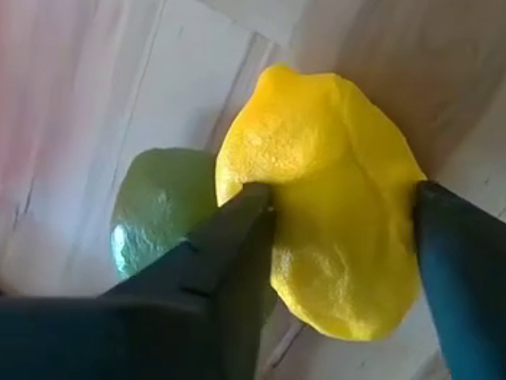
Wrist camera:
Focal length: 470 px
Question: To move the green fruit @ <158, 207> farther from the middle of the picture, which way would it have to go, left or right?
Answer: left

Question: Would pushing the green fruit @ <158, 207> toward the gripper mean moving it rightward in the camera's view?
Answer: yes

